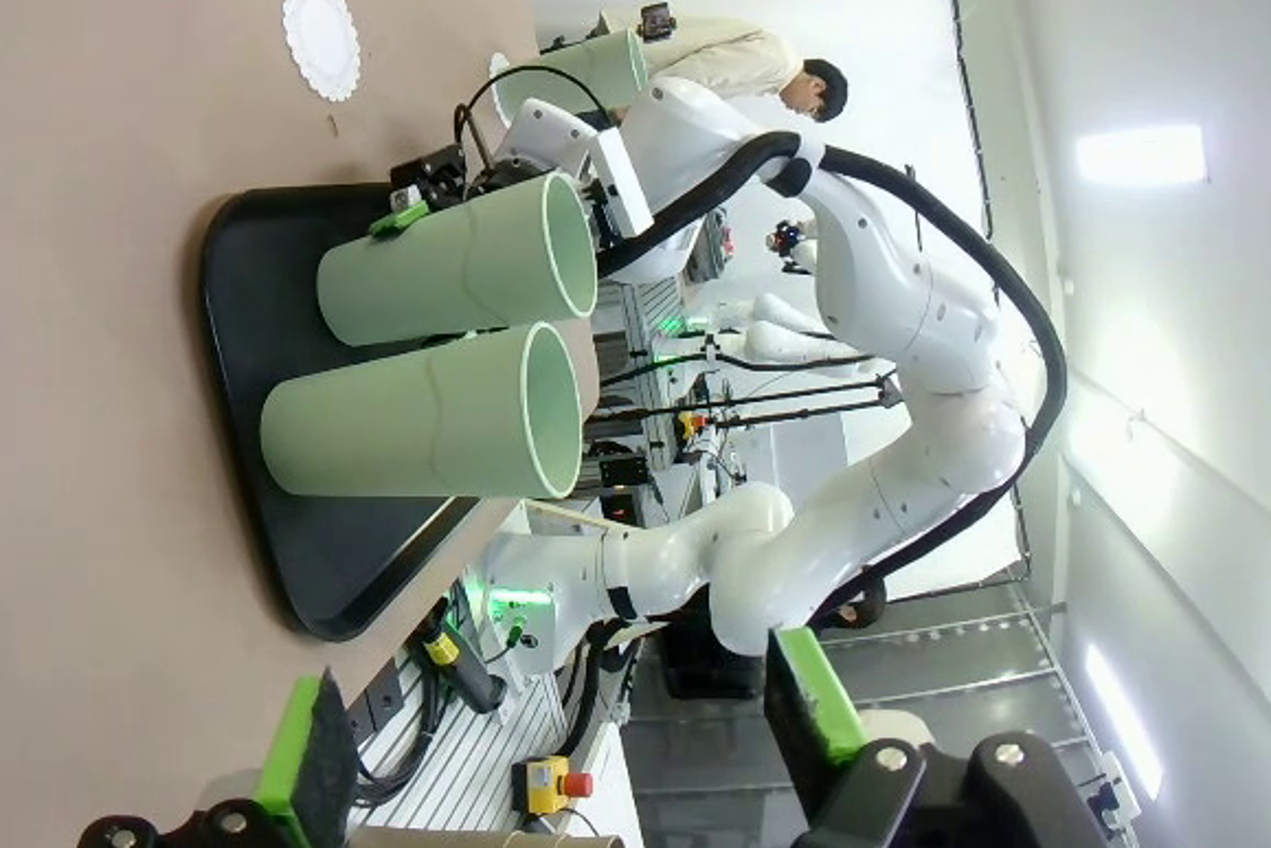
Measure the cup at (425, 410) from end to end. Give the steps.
Real size ≈ 16.8 cm
Edge pixels: (264, 410), (580, 410)
Size in the image = 580 - 264 = 316 px
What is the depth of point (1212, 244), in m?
2.29
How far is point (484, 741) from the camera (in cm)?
91.3
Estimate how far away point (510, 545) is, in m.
1.00
